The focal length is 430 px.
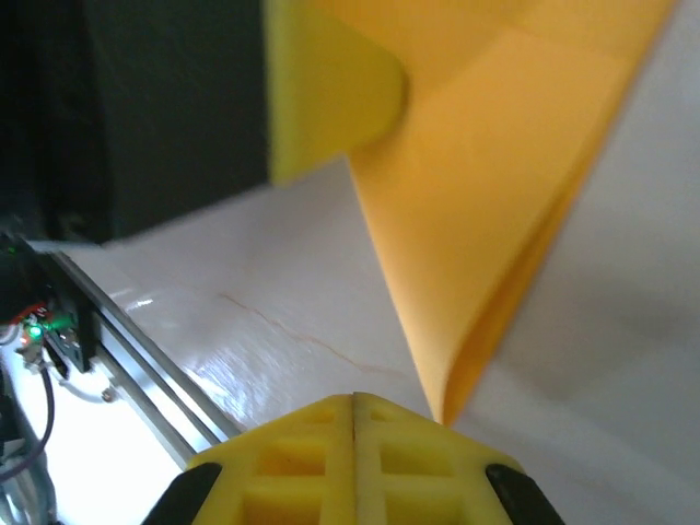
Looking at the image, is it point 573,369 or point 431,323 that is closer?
point 573,369

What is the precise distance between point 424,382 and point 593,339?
1.89 inches

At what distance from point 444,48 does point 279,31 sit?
0.130 feet

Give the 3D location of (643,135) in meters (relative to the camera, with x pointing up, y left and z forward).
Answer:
(0.023, -0.054, 0.077)

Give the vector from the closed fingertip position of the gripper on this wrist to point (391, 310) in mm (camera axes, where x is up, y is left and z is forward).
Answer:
(20, -11, 33)

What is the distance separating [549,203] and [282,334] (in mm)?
108

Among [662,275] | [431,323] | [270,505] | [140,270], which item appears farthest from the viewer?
[140,270]

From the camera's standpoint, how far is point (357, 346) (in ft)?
0.457

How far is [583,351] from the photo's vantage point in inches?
3.68

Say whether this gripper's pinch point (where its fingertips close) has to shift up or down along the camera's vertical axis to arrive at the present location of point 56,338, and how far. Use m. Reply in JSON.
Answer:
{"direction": "down", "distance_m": 0.030}

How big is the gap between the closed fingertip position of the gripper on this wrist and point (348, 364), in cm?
5.0

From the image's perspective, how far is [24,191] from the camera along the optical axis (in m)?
0.088

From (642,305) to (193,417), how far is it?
0.739 feet

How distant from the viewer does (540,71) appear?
0.278 feet

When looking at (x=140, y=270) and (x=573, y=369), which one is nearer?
(x=573, y=369)

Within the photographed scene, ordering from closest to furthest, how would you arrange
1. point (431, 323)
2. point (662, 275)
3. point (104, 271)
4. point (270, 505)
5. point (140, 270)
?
point (270, 505)
point (662, 275)
point (431, 323)
point (140, 270)
point (104, 271)

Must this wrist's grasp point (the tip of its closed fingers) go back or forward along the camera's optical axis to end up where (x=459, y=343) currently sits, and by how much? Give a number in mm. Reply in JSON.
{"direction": "forward", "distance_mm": 19}

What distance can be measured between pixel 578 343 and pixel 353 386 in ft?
0.245

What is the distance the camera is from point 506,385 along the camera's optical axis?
10.8 centimetres

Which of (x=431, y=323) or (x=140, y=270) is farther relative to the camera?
(x=140, y=270)

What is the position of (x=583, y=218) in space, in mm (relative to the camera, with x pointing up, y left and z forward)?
(9, -48, 87)

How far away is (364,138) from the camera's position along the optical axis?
9.9 cm

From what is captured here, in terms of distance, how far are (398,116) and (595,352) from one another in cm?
7.1

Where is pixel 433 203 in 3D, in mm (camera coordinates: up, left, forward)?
(15, -21, 107)

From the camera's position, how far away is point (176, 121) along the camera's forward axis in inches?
3.17

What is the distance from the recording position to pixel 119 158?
8.2cm

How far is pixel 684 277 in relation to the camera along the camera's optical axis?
79mm
